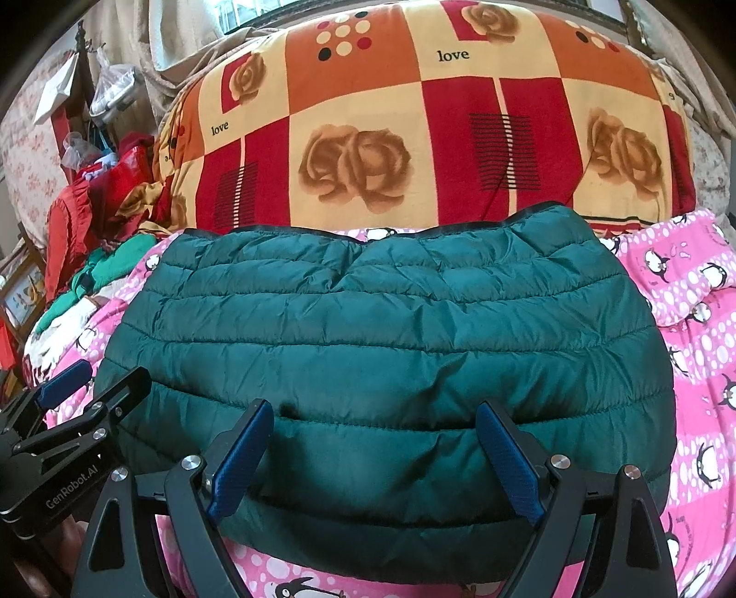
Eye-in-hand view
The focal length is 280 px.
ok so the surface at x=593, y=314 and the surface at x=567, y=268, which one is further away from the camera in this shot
The surface at x=567, y=268.
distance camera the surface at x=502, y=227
Approx. 22.4 cm.
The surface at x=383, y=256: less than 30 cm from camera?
Yes.
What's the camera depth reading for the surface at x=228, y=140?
Approx. 48.5 cm.
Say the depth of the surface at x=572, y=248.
Approx. 17.7 cm.
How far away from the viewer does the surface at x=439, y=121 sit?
Approx. 36.3 cm.
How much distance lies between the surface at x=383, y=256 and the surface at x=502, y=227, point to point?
Approx. 11.3 cm.
